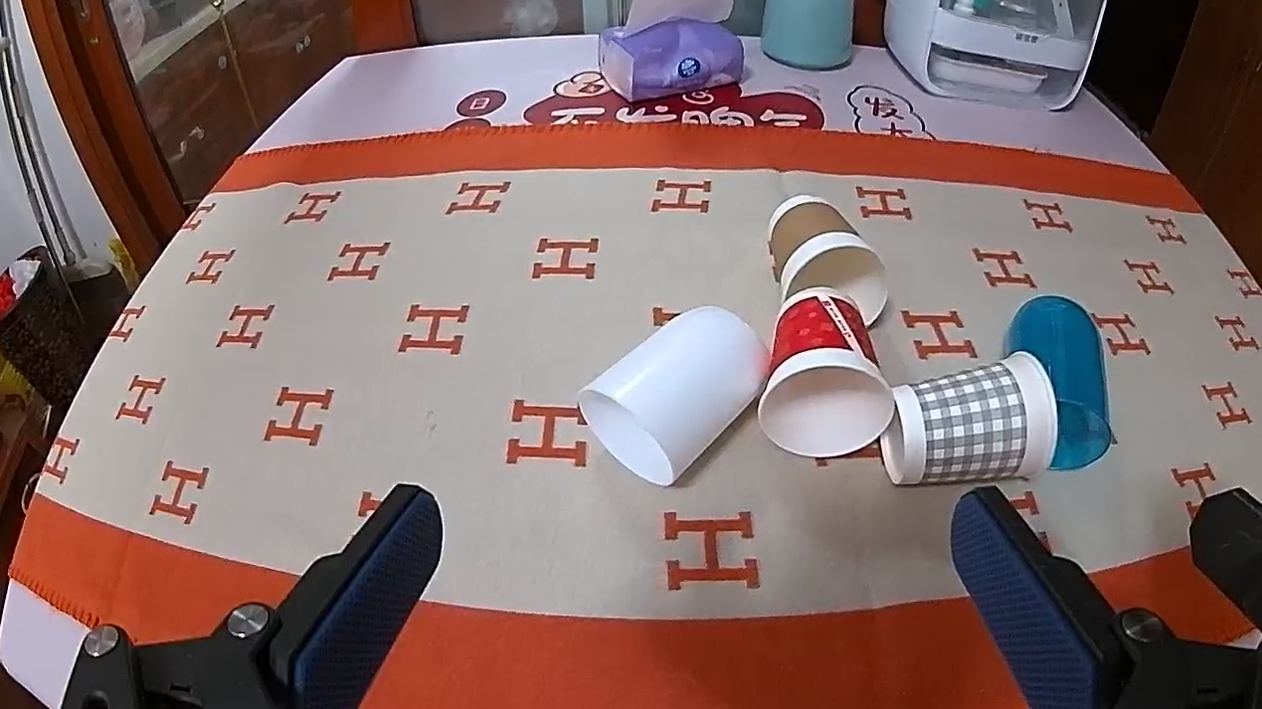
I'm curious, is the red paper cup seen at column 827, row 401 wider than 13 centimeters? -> No.
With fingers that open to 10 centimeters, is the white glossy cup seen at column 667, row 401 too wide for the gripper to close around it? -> No.
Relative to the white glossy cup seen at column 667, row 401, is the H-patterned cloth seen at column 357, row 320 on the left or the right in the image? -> left
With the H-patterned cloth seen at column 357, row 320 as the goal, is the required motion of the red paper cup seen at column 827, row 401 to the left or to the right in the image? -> left
